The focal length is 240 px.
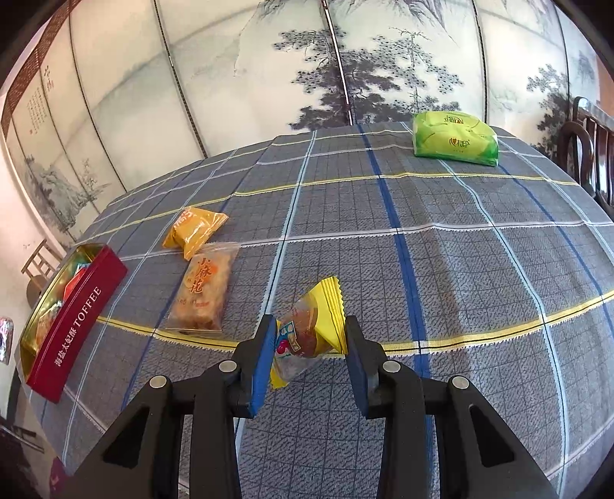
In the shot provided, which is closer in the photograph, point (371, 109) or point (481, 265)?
point (481, 265)

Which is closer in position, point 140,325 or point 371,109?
point 140,325

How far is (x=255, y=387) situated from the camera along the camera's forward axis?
0.231ft

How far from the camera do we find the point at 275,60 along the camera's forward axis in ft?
1.57

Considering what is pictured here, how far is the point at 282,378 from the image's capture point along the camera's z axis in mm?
115

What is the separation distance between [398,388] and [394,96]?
2.395 feet

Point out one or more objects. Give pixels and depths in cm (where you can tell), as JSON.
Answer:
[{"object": "yellow-edged clear snack packet", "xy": [313, 326]}, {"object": "tin", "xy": [73, 319]}, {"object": "green packet", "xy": [455, 140], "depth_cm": 25.4}, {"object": "orange packet", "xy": [196, 230], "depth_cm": 23.8}]

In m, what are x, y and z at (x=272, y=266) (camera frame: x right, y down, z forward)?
(-0.030, 0.005, 0.202)

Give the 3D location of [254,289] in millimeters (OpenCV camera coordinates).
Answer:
(-44, 23, 187)

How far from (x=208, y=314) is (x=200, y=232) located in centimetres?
11.7

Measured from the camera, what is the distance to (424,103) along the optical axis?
535 millimetres

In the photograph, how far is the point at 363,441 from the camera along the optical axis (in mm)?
93

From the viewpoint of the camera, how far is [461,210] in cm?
20.1

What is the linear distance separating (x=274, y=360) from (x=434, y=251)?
5.72 inches

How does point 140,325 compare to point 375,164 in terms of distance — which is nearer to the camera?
point 140,325

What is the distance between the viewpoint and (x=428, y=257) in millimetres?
170

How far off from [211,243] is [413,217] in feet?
0.70

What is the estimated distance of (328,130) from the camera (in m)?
0.49
